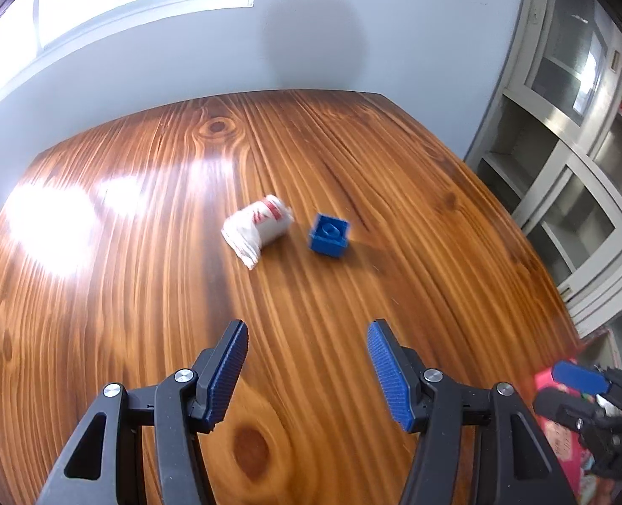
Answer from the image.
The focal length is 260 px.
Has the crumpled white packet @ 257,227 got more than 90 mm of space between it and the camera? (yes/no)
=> Yes.
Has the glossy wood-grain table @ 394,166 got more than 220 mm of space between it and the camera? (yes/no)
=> Yes.
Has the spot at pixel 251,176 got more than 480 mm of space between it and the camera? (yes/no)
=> No.
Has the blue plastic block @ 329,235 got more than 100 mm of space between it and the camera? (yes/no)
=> Yes.
